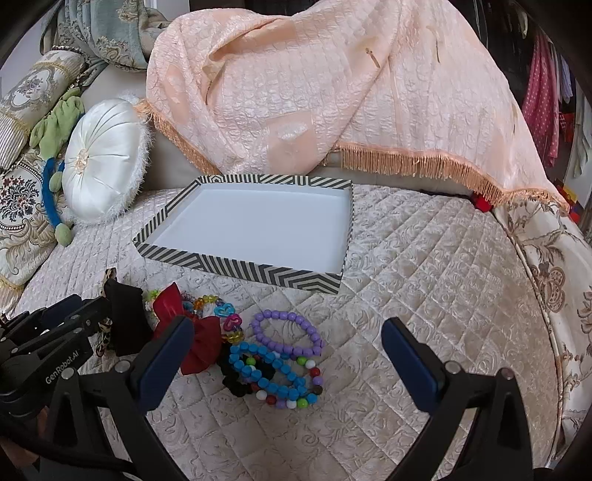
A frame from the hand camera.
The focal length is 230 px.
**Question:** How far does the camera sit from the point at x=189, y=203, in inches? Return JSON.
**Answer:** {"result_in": 17.4}

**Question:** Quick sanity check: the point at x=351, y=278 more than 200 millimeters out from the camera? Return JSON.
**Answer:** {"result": true}

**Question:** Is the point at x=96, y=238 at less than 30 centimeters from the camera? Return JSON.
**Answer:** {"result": false}

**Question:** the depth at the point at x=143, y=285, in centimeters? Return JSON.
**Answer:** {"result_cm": 29.3}

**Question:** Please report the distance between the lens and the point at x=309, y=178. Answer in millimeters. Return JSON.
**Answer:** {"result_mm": 402}

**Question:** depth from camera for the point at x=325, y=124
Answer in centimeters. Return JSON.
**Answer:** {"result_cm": 36.3}

